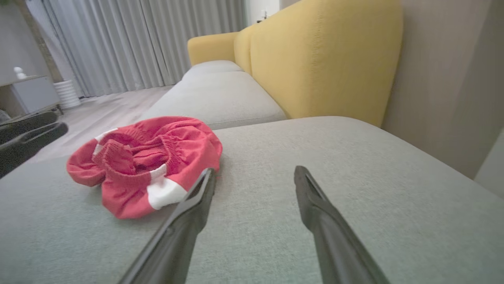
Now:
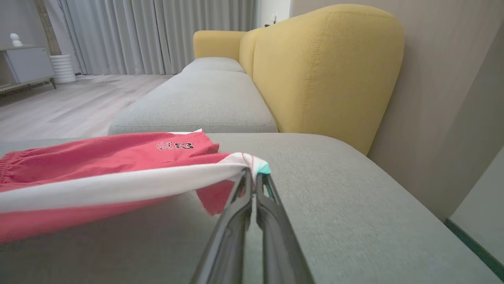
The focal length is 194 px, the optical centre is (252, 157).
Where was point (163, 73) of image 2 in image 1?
[163, 85]
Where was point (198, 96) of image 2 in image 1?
[205, 97]
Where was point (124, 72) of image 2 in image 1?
[125, 90]
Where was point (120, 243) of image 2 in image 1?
hidden
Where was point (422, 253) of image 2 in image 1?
[456, 203]
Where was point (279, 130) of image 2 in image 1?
[289, 117]
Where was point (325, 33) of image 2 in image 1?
[323, 16]
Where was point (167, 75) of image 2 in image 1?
[166, 86]
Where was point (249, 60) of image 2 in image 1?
[246, 58]
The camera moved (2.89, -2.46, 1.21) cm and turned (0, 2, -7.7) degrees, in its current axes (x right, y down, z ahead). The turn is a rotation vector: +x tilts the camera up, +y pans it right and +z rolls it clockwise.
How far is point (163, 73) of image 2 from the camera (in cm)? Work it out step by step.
Match in image 1: (163, 85)
Lens distortion: small
Without the rotation = (163, 85) rotated by (0, -2, 7.7) degrees = (165, 72)
Shift in x = 165 - 163 = 2 px, too small to triangulate
Estimated depth ≈ 331.8 cm
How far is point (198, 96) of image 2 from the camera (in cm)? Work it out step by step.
Match in image 1: (205, 97)
Lens distortion: small
Without the rotation = (205, 97) rotated by (0, -2, 7.7) degrees = (206, 90)
Shift in x = 206 - 198 = 8 px, too small to triangulate
Estimated depth ≈ 77.0 cm
